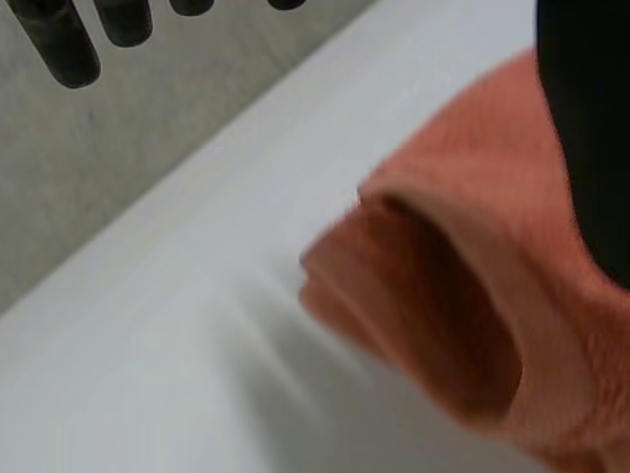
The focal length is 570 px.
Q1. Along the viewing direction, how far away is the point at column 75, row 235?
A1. 610 mm.

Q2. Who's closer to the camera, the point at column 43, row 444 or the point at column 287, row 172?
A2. The point at column 43, row 444.

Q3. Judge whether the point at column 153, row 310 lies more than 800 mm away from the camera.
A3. Nope.

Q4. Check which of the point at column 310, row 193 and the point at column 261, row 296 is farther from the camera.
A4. The point at column 310, row 193.

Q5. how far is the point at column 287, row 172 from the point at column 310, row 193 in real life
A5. 52 mm.

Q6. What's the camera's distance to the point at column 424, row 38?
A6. 516 mm.

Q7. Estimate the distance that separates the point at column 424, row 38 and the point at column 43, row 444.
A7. 449 mm.

